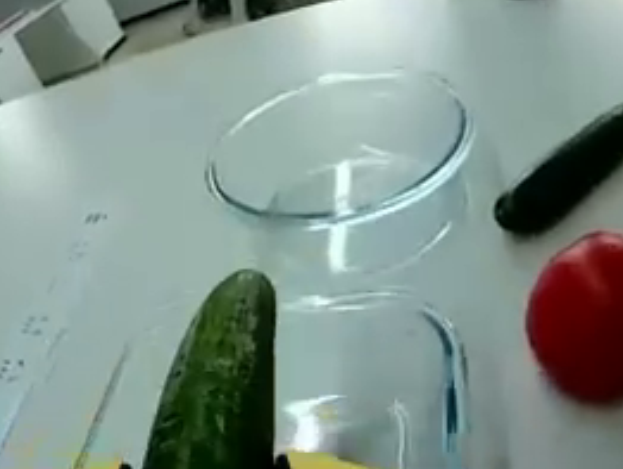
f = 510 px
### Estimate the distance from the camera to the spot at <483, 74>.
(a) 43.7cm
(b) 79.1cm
(a) 43.7cm

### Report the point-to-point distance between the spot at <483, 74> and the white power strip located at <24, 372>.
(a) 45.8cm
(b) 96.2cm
(a) 45.8cm

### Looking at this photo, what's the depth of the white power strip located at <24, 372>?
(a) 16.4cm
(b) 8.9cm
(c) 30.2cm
(c) 30.2cm

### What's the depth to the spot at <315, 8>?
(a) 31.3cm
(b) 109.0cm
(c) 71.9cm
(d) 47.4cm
(c) 71.9cm

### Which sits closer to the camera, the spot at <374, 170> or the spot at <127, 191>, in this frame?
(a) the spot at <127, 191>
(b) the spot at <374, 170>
(b) the spot at <374, 170>

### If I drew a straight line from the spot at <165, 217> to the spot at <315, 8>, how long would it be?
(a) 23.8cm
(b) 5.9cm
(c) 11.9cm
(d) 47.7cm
(d) 47.7cm

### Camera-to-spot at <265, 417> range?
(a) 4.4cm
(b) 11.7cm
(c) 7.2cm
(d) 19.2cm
(b) 11.7cm

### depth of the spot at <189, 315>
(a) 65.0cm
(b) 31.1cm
(b) 31.1cm

